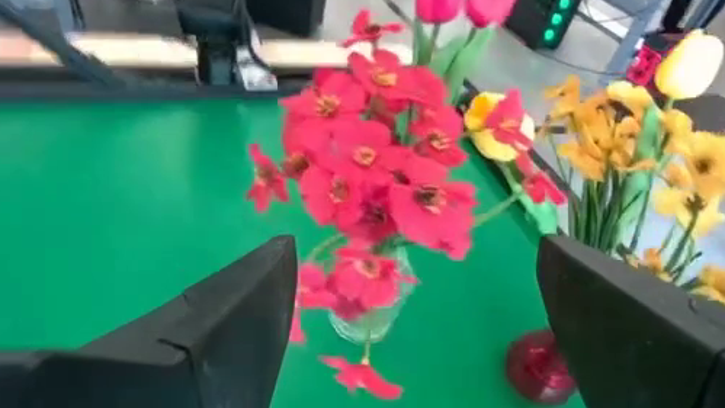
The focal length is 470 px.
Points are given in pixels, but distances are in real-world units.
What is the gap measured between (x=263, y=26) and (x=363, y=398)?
277.7 cm

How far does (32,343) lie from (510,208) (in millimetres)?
559

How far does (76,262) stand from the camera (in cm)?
46.9

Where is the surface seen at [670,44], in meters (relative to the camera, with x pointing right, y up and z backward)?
(2.029, 1.051, -3.001)

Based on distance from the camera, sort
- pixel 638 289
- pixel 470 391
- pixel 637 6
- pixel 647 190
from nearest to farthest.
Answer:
1. pixel 638 289
2. pixel 647 190
3. pixel 470 391
4. pixel 637 6

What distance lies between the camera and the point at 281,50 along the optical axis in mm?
853

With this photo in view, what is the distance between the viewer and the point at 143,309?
44.7 centimetres

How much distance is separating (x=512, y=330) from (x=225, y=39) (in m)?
0.530

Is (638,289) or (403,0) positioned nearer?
(638,289)

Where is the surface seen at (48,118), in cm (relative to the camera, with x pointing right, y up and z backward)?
(-40.9, 11.2, -61.0)

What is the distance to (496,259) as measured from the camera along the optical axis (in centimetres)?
58.4

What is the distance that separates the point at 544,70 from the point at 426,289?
3.202m

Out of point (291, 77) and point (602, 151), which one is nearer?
point (602, 151)

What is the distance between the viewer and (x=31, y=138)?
577 millimetres

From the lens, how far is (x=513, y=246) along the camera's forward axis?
0.608 m

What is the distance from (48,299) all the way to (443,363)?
37.4 centimetres

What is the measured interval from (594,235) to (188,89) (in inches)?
22.88

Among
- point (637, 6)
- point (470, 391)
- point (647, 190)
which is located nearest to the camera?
point (647, 190)

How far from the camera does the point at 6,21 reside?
555 mm

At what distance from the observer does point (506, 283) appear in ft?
1.832

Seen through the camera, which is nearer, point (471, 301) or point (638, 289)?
point (638, 289)

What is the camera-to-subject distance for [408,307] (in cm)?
50.7

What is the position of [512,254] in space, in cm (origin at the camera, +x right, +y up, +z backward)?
(18.9, -6.4, -59.6)
